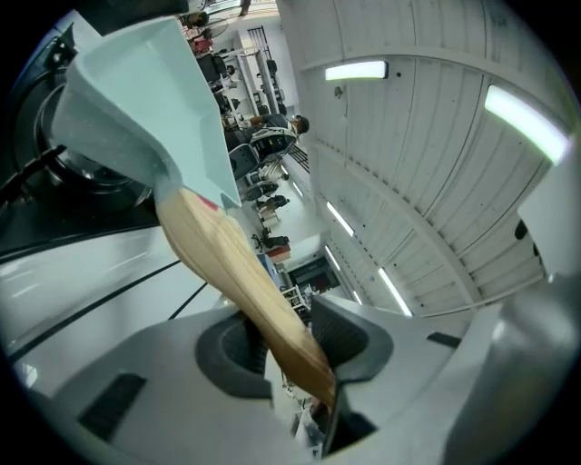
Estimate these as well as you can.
Find the distance between the surface at <404, 172> and the camera. Round it.
1.5 m, roughly.

Find which of the surface at <303, 217> and the surface at <317, 141> lies farther from the camera.
That's the surface at <303, 217>.

Find the depth of the surface at <407, 212>. Round it.
Somewhere near 1.6 m.

Tell me the distance from the viewpoint to the surface at <339, 237>. Round it.
The camera is 4.5 m from the surface at <339, 237>.

What distance separates the surface at <358, 137> from the camera? Round it.
2.1 m from the camera.

